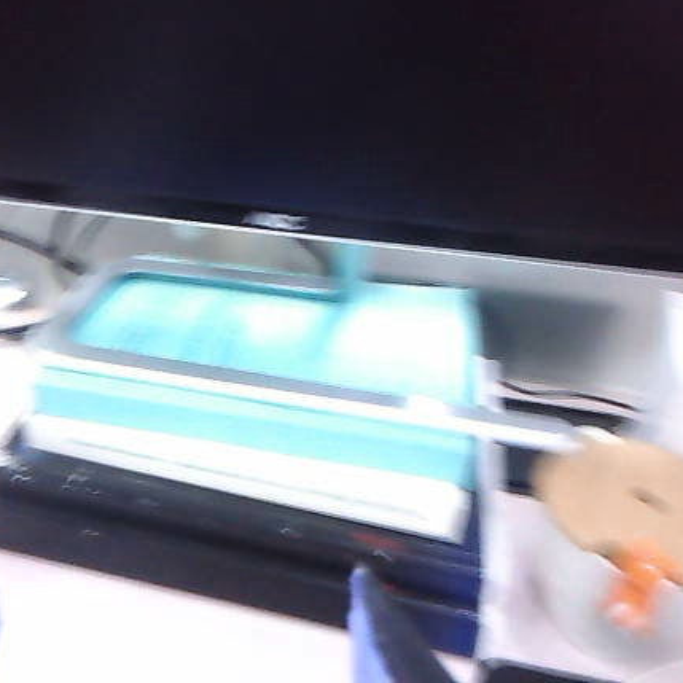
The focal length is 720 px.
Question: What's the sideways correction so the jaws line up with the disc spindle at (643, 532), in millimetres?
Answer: Looks like 196 mm right.

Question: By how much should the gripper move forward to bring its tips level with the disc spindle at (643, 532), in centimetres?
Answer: About 18.3 cm along the axis.

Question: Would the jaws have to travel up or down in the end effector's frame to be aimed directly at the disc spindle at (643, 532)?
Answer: Move down.

